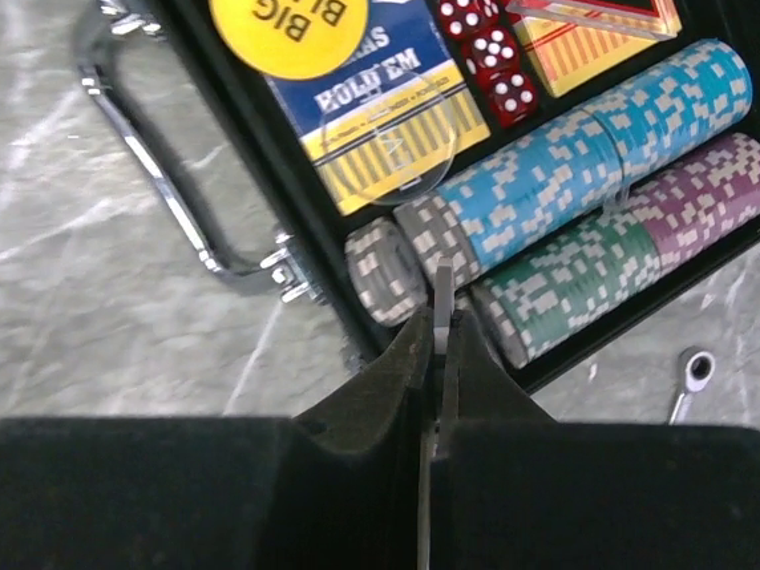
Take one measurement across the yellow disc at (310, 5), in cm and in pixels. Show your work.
Real span ≈ 5.1 cm
Edges: (210, 5), (368, 5)
Span in pixels = 368 − 210 = 158 px
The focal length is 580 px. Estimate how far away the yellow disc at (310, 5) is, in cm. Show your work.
Depth = focal length × real span ÷ span in pixels = 580 × 5.1 ÷ 158 = 18.7 cm
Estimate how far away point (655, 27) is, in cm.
23.5
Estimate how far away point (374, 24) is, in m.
0.210
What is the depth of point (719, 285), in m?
0.309
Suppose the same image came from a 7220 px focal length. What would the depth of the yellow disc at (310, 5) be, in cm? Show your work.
Depth = focal length × real span ÷ span in pixels = 7220 × 5.1 ÷ 158 = 233.1 cm
